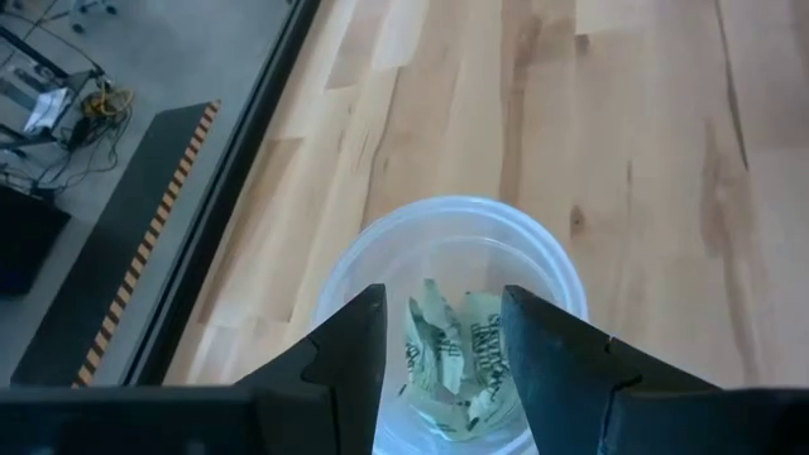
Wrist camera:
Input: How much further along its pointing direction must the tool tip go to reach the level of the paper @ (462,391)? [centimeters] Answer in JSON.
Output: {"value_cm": 5.6}
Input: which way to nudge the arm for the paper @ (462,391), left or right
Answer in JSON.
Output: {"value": "right"}
